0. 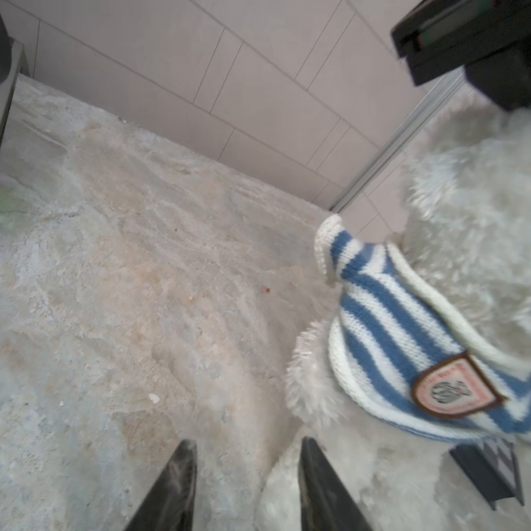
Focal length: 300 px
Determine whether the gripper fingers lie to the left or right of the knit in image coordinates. left
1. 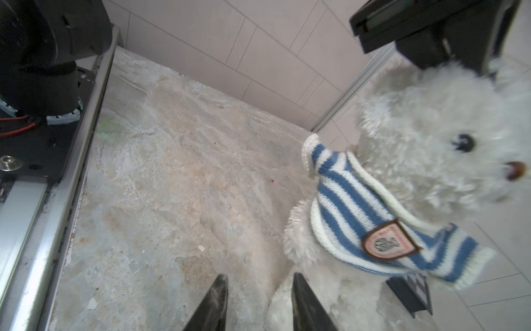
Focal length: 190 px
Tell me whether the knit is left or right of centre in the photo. right
